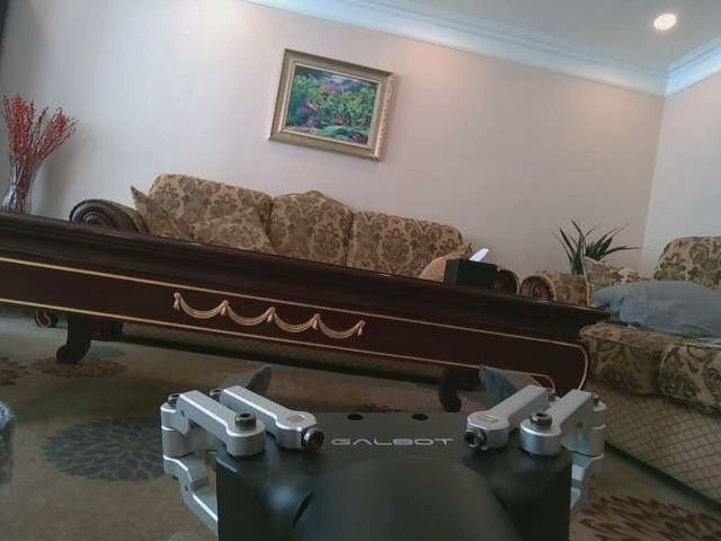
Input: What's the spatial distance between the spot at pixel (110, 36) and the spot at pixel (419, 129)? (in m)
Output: 2.200 metres
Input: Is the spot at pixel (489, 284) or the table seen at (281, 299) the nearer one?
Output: the table seen at (281, 299)
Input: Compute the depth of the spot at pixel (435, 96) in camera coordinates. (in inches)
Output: 127.4 inches
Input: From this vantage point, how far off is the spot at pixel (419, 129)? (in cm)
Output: 322.3 centimetres
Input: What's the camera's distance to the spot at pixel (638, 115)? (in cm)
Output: 344.5 centimetres
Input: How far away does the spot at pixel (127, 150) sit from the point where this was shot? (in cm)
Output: 297.6 centimetres
